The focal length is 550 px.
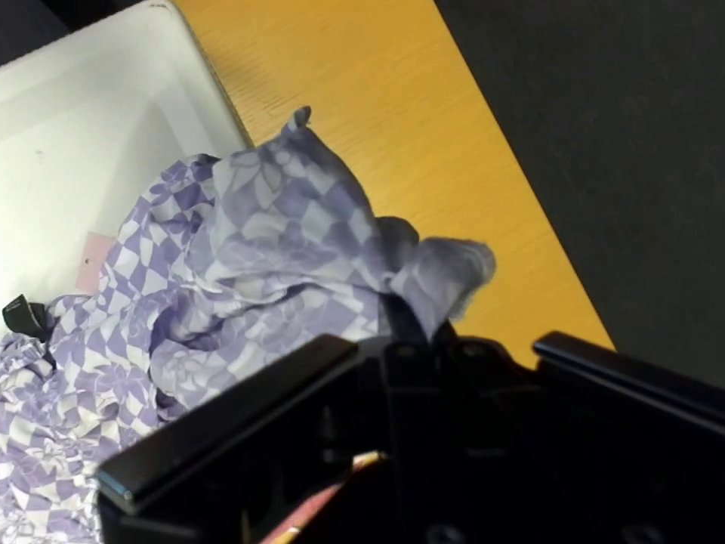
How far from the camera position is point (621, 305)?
1.425 m

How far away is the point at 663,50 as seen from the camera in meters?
1.379

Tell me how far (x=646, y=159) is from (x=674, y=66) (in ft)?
0.745

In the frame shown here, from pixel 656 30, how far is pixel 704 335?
29.63 inches

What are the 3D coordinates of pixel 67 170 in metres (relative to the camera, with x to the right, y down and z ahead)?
(-0.203, -0.070, 0.366)

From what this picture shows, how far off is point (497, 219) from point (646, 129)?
39.98 inches

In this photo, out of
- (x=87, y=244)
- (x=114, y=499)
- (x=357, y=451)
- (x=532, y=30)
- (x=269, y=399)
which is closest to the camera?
(x=114, y=499)

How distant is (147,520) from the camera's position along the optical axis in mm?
78

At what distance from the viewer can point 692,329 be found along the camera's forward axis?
1.455m

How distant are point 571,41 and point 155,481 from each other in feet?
4.877

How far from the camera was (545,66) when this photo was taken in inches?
53.17

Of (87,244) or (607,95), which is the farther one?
(607,95)

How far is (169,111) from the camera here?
0.368 m

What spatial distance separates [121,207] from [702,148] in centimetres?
145.6

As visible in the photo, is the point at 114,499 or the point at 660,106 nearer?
the point at 114,499

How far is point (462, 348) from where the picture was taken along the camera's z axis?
131mm

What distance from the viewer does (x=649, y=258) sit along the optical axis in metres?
1.424

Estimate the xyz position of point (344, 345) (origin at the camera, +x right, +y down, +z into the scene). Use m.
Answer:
(-0.004, 0.017, 0.125)

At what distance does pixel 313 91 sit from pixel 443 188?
0.163m

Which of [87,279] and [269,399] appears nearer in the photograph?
[269,399]

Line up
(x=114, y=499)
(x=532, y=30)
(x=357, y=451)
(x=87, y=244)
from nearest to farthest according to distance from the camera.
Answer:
(x=114, y=499), (x=357, y=451), (x=87, y=244), (x=532, y=30)

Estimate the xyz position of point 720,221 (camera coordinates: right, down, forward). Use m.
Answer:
(0.873, -0.125, 1.436)

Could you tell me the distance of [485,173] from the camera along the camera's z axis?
579 millimetres
